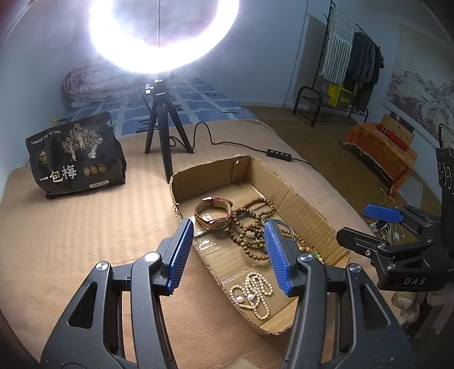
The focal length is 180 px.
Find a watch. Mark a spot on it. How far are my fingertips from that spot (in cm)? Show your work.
Where the fingertips would meet: at (227, 224), depth ≈ 13.1 cm
Watch: at (218, 224), depth ≈ 25.7 cm
Ahead = object depth - fingertip depth = 25.7 - 13.1 = 12.6 cm
Right of the fingertips ≈ -1.3 cm
Down from the fingertips ≈ 3.5 cm
Distance = sqrt(ahead^2 + right^2 + down^2) = sqrt(12.6^2 + (-1.3)^2 + 3.5^2) = 13.1 cm
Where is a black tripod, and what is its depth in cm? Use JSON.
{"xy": [163, 105], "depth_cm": 30.1}
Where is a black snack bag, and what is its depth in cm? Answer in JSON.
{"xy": [79, 155], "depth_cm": 25.3}
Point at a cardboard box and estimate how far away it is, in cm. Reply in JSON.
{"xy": [238, 178], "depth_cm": 35.9}
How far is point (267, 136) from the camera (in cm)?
55.7
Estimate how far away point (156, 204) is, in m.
0.301
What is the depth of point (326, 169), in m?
1.093
